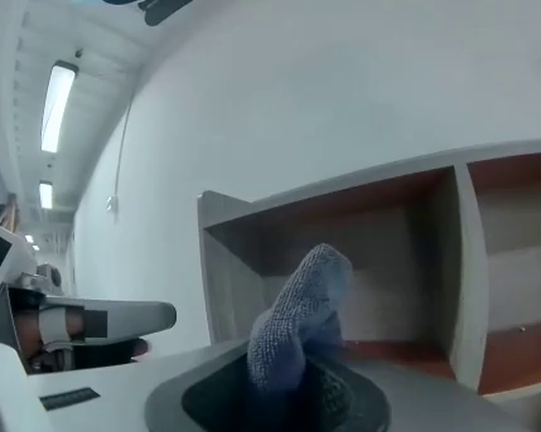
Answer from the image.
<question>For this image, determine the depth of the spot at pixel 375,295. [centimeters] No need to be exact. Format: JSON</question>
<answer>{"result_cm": 25}</answer>
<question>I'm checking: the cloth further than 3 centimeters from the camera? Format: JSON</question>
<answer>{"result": true}</answer>
